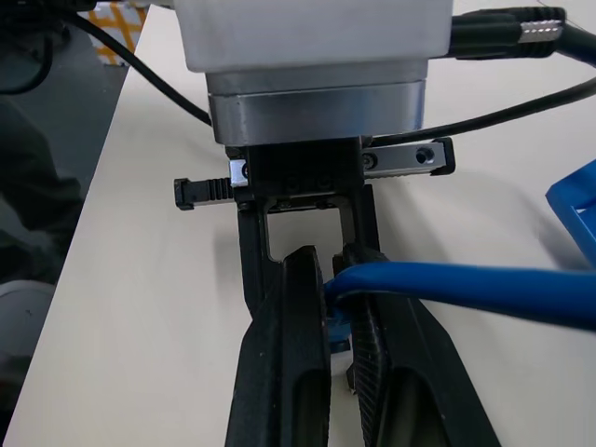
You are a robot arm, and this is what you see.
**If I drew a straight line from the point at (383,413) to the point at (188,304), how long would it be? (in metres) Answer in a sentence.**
I'd say 0.119 m.

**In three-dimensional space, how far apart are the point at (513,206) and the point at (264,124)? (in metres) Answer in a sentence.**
The distance is about 0.169 m.

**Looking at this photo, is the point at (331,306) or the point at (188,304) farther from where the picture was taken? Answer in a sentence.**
The point at (188,304) is more distant.

